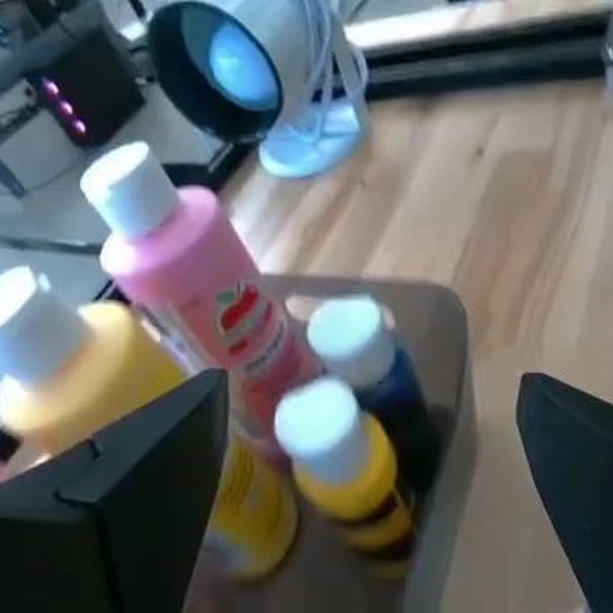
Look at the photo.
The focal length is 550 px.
Scanning the image like a line of English text, which would you come to first, the white cap at 128,188 or the blue bottle at 360,349? Answer: The white cap
To protect a centred gripper from the white cap at 128,188, on which side should a bumper pad go, left or right? Answer: Left
